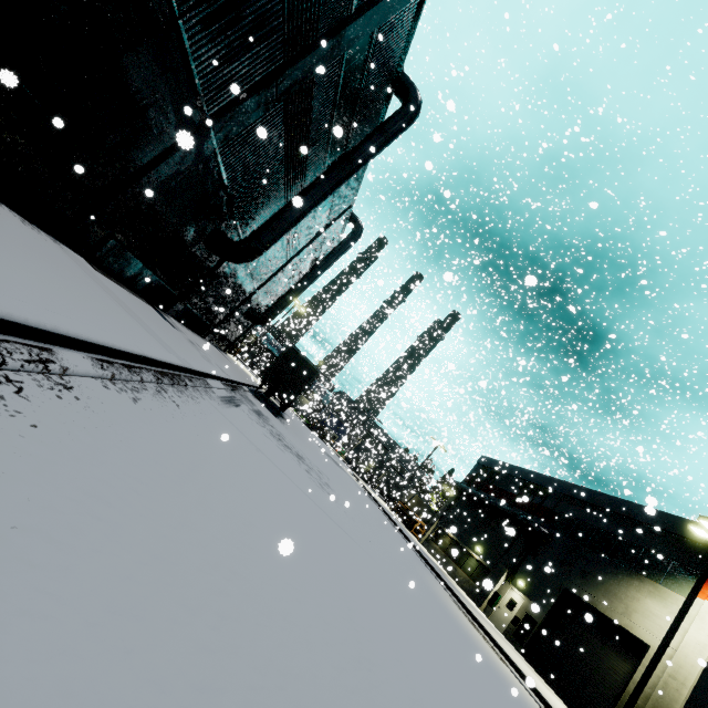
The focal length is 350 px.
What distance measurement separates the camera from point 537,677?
1566 centimetres

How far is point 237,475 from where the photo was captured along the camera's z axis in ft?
18.7

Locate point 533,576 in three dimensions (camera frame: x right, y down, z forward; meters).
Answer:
(11.60, 14.38, 22.84)

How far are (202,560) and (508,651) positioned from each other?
18.1 metres

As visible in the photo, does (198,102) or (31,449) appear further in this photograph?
(198,102)

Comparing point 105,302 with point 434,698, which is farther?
point 105,302

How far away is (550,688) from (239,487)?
20.6 m

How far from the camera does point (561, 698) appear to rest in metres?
17.2

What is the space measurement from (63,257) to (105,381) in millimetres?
4939

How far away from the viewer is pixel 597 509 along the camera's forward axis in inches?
906

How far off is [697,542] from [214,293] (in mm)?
27977

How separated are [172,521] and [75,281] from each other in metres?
5.67

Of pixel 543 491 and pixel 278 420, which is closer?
pixel 278 420

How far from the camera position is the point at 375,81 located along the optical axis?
15.4 m

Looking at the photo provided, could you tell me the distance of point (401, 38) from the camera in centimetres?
1430

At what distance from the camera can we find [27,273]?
15.0ft

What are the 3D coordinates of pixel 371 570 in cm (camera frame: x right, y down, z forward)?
(38, 482, 789)

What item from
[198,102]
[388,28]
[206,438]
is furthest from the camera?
[388,28]

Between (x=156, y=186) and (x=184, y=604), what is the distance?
1079 centimetres

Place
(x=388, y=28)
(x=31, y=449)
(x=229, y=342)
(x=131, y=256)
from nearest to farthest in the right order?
(x=31, y=449), (x=131, y=256), (x=388, y=28), (x=229, y=342)

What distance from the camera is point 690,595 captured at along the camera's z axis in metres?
14.6

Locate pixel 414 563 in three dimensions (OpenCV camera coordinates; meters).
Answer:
(2.83, 9.85, 16.64)

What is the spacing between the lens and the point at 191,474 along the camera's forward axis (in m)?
4.27
